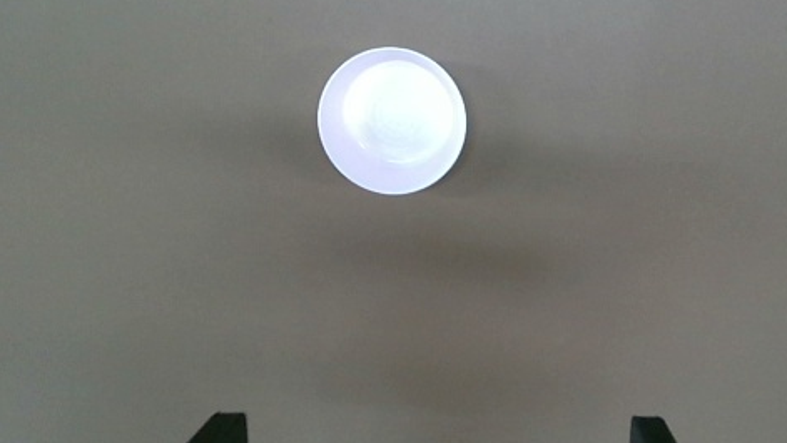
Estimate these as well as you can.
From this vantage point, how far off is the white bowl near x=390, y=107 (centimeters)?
That's 57 cm.
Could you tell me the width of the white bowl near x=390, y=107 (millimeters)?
Probably around 124 mm.
